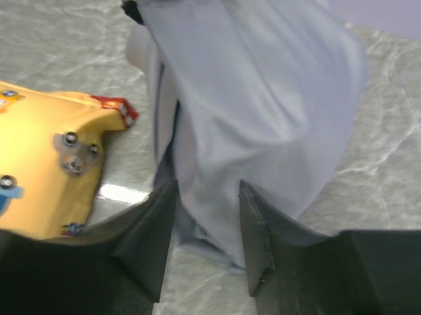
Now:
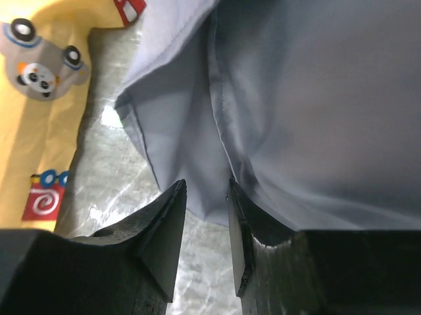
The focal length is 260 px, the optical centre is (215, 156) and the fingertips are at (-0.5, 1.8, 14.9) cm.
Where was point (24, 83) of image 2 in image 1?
[68, 167]
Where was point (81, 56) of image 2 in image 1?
[99, 149]
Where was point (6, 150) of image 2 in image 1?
[53, 209]
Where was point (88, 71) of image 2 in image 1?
[101, 157]
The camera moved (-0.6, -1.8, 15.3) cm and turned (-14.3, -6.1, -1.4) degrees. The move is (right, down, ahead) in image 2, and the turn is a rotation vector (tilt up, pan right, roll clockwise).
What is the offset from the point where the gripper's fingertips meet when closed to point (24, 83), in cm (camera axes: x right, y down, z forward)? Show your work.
Match in image 1: (68, 167)
Lens distortion: small
Corrected for the turn = (68, 167) rotated by (14.3, 6.1, 1.4) degrees = (101, 99)
Disparity in x = 101 - 24 = 77 px
Pixels from centre = 101 - 215 = -114 px
Depth = (focal length * move right - pixels from centre * move ahead) / disparity = (260 * (-0.6) - (-114) * 15.3) / 77 = (-156 - (-1744.2)) / 77 = 1588.2 / 77 = 20.6 cm
Right of the camera ~ -15.5 cm
Down from the camera ~ -5.9 cm
From the fingertips = (right, down, depth) - fingertips = (-15.5, -5.9, 20.6) - (-0.5, 1.8, 14.9) = (-15.0, -7.7, 5.7) cm
Between the fingers? no
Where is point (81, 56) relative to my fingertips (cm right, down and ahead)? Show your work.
Match in image 1: (99, 149)
Lens distortion: small
Corrected for the turn = (99, 149) rotated by (14.3, 6.1, 1.4) degrees = (128, 81)
Disparity in x = 128 - 81 = 47 px
Pixels from centre = 128 - 215 = -87 px
Depth = (focal length * move right - pixels from centre * move ahead) / disparity = (260 * (-0.6) - (-87) * 15.3) / 47 = (-156 - (-1331.1)) / 47 = 1175.1 / 47 = 25.0 cm
Right of the camera ~ -13.2 cm
Down from the camera ~ -9.8 cm
From the fingertips = (right, down, depth) - fingertips = (-13.2, -9.8, 25.0) - (-0.5, 1.8, 14.9) = (-12.7, -11.6, 10.1) cm
Between the fingers? no
